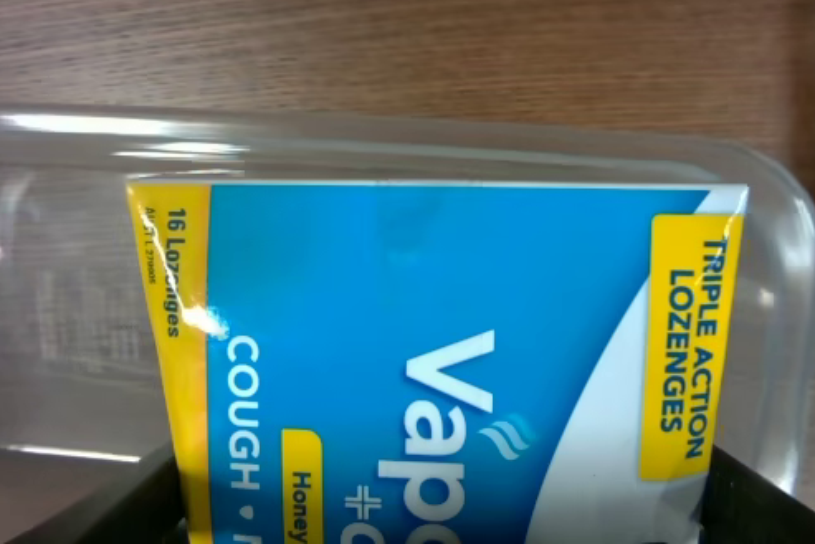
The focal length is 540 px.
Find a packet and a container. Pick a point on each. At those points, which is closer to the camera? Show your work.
Packet: pixel (443, 343), depth ≈ 6.9 cm
Container: pixel (43, 369), depth ≈ 20.4 cm
Depths: 6.9 < 20.4
Answer: packet
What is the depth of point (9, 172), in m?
0.195
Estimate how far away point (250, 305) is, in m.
0.070
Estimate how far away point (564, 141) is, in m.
0.180
